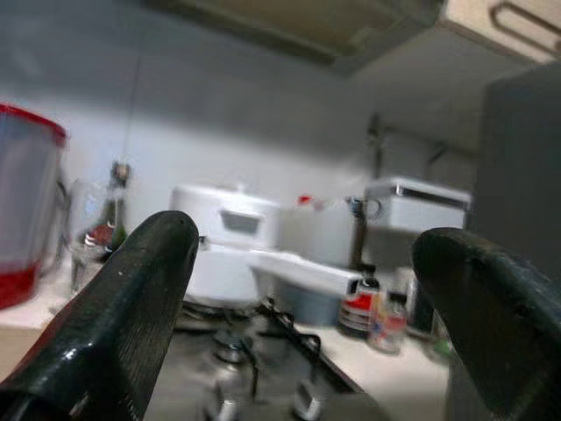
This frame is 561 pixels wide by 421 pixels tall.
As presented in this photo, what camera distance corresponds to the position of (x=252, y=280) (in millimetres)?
530

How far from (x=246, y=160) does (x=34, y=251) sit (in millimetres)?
432

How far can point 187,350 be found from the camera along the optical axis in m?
0.42

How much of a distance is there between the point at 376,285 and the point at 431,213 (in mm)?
263

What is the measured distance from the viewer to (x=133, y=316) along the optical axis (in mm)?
61

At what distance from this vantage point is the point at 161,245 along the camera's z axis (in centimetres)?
7.7

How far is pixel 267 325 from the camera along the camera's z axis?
551mm

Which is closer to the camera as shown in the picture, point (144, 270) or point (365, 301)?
point (144, 270)

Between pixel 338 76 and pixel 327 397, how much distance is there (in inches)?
28.74

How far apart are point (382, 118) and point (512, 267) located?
2.924 feet

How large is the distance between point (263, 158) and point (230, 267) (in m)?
0.36

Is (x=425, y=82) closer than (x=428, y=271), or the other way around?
(x=428, y=271)

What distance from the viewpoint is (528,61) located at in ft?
2.29

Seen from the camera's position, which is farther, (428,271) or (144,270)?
(428,271)

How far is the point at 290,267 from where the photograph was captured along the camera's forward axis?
49.1cm

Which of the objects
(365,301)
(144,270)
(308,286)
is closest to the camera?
(144,270)

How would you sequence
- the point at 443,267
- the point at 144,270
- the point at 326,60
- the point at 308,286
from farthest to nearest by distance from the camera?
the point at 326,60, the point at 308,286, the point at 443,267, the point at 144,270

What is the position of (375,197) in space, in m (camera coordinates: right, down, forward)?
(0.230, -0.020, 0.838)

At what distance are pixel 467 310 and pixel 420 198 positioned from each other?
0.76 metres

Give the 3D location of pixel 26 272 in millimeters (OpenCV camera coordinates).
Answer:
(-369, 97, 518)

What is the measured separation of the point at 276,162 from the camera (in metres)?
0.82

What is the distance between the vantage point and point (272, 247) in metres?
0.55

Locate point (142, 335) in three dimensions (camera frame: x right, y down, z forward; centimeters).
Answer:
(-2.5, 2.4, 6.5)
